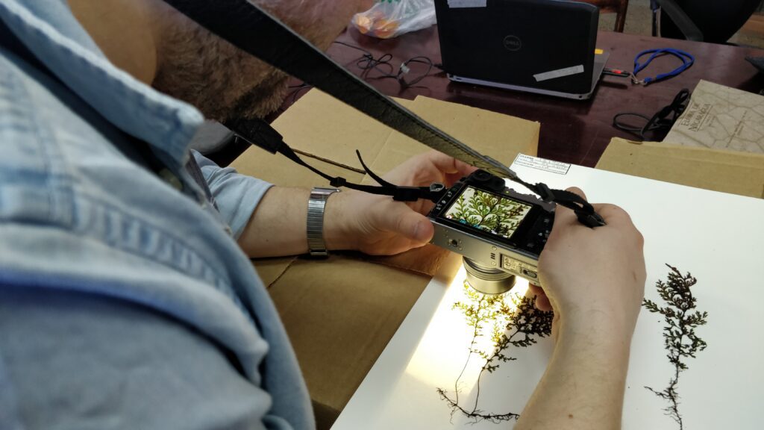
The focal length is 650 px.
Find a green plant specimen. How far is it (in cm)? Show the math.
Location: (677, 331)
Endpoints: (677, 270), (679, 428)
Size in pixels = sqrt((679 - 677)**2 + (428 - 270)**2) = 158 px
Real size ~ 13.9 cm
Distance from the camera = focal length * real size / size in pixels = 650 * 13.9 / 158 = 57.2 cm
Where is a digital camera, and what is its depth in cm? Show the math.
Location: (492, 231)
Endpoints: (446, 191), (538, 271)
Size in pixels = sqrt((538 - 446)**2 + (271 - 191)**2) = 122 px
Real size ~ 11.4 cm
Distance from the camera = focal length * real size / size in pixels = 650 * 11.4 / 122 = 60.7 cm
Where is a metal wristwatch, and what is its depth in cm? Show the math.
Location: (318, 220)
Endpoints: (315, 256), (320, 187)
Size in pixels = sqrt((320 - 315)**2 + (256 - 187)**2) = 69 px
Real size ~ 7.6 cm
Distance from the camera = focal length * real size / size in pixels = 650 * 7.6 / 69 = 71.6 cm
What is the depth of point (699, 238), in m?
0.629
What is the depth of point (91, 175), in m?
0.310
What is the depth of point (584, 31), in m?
0.795
